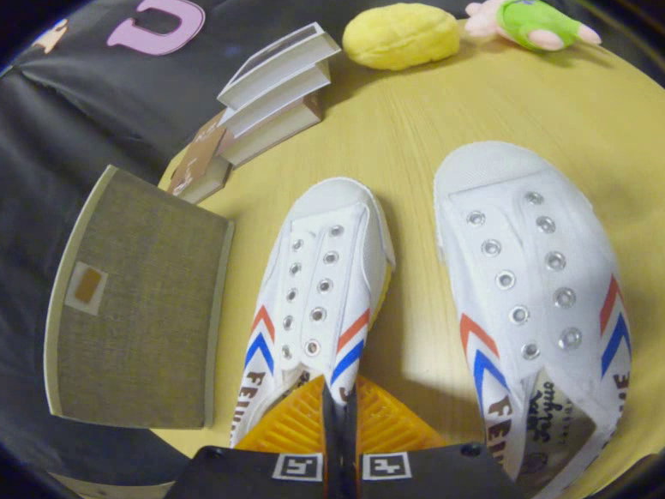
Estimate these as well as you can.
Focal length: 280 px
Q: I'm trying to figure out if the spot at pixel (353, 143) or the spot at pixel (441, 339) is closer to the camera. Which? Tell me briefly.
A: The spot at pixel (441, 339) is closest.
